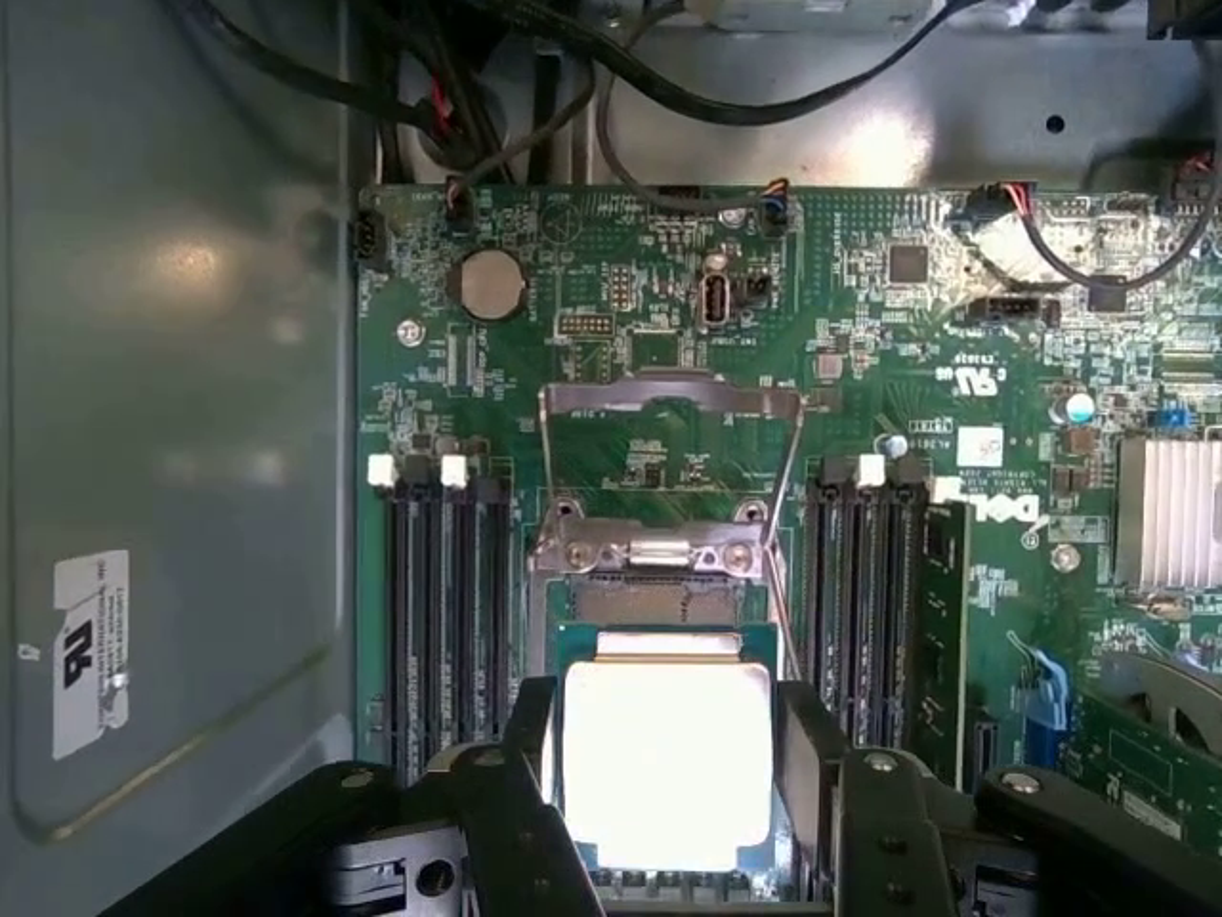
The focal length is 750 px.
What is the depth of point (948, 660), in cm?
19.9
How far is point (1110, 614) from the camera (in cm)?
22.2
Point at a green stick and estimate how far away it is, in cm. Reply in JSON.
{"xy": [940, 633], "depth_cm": 20.3}
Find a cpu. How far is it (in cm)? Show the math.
Pixel: (665, 755)
Edges: (667, 633), (667, 870)
Size in pixels = 870 - 633 = 237 px
Actual size ~ 4.2 cm
Depth = focal length * actual size / size in pixels = 750 * 4.2 / 237 = 13.3 cm
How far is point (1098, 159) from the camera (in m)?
0.230
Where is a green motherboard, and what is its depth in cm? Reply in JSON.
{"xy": [632, 323], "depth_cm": 22.3}
